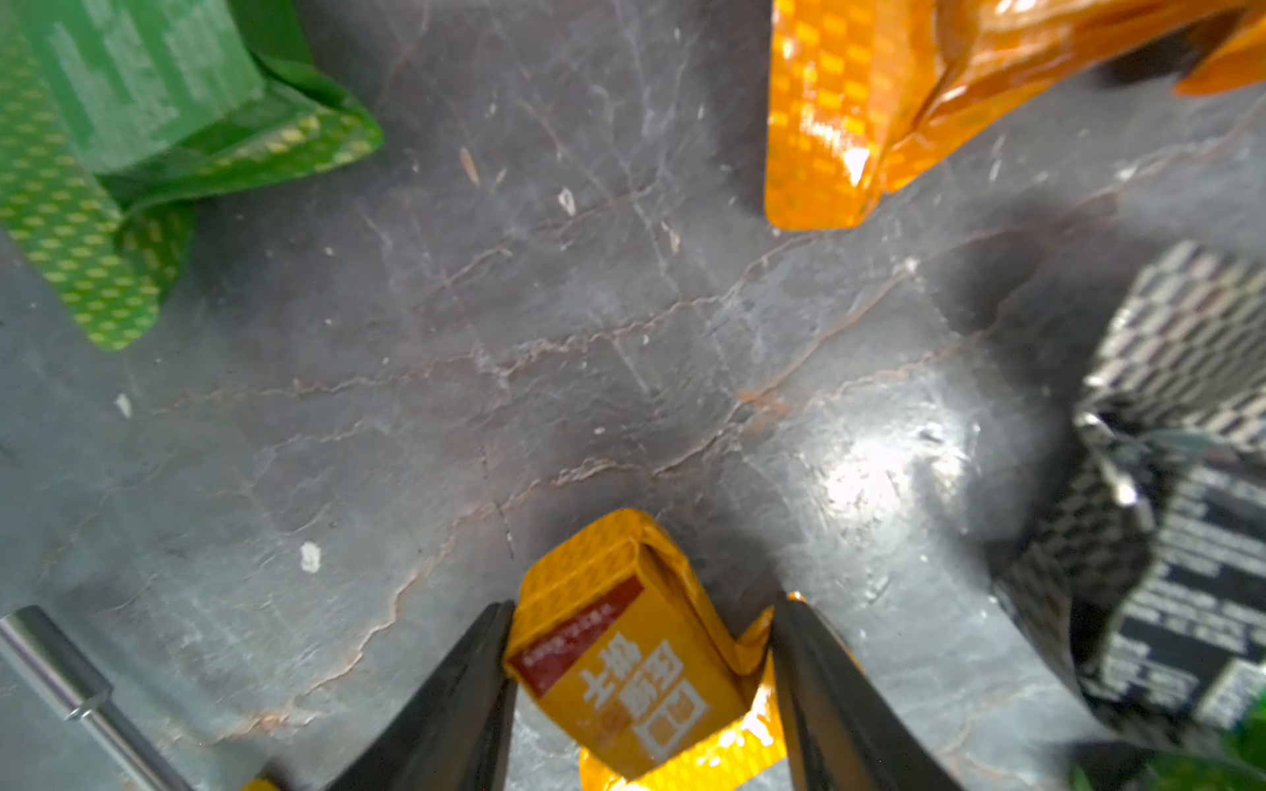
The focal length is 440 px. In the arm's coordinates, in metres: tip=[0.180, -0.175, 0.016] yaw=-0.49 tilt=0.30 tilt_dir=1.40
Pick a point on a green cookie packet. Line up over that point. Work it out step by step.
Green cookie packet: at (165, 103)
Spot straight below the gripper: (639, 633)
Offset right in the image ≈ -0.083 m
Offset up in the image ≈ 0.100 m
Image right, in the arm's axes = (cos(yaw), sin(yaw)) = (cos(-0.49), sin(-0.49)) = (0.882, -0.471)
Image up, in the arm's axes = (-sin(yaw), cos(yaw)) = (0.471, 0.882)
Move = offset right × image right + offset up × image up = -0.083 × (0.882, -0.471) + 0.100 × (0.471, 0.882) = (-0.026, 0.127) m
Goal = tip + move = (0.180, -0.175) + (-0.026, 0.127) = (0.154, -0.048) m
Distance to move = √((-0.026)² + 0.127²) = 0.130 m
Lined up to begin with (within 0.02 m)? 0.130 ≥ 0.02, so no
